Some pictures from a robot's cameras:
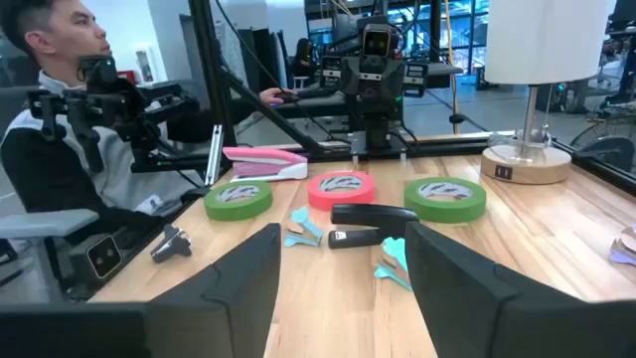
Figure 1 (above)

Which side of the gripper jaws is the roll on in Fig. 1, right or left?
right
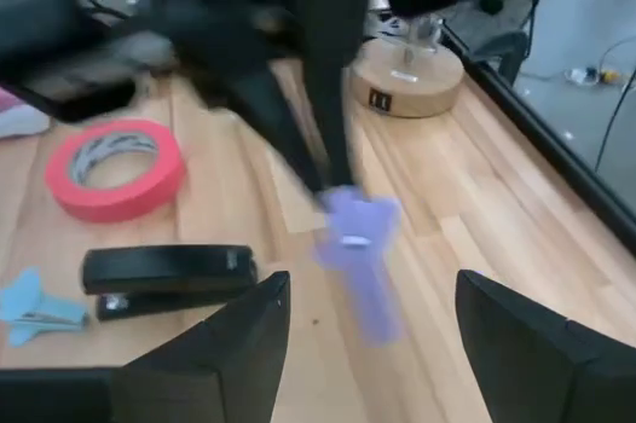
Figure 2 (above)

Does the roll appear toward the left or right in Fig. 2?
left
